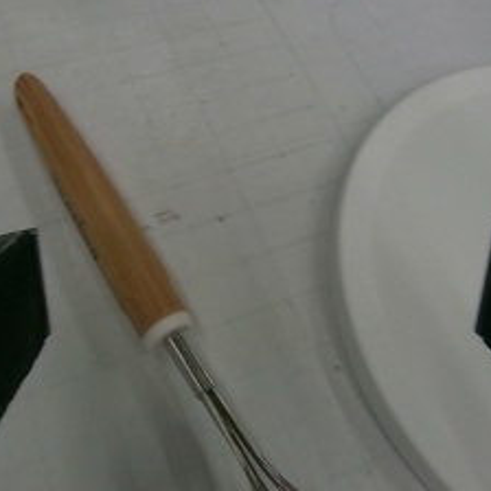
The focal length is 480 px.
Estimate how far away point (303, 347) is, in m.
0.164
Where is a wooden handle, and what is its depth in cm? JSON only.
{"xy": [123, 255], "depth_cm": 15.3}
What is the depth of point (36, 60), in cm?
21.4
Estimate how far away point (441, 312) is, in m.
0.162
